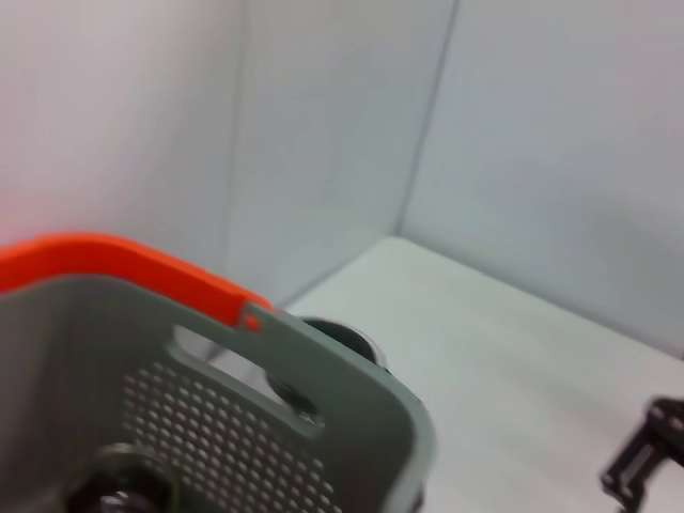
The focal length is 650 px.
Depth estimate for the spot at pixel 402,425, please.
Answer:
0.318 meters
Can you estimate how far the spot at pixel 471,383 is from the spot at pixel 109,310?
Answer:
0.381 meters
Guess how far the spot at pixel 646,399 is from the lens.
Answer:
0.688 meters
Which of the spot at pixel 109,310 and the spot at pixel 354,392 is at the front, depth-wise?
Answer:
the spot at pixel 354,392
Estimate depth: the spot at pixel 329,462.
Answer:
0.370 meters
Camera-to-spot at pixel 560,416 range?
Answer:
0.636 meters
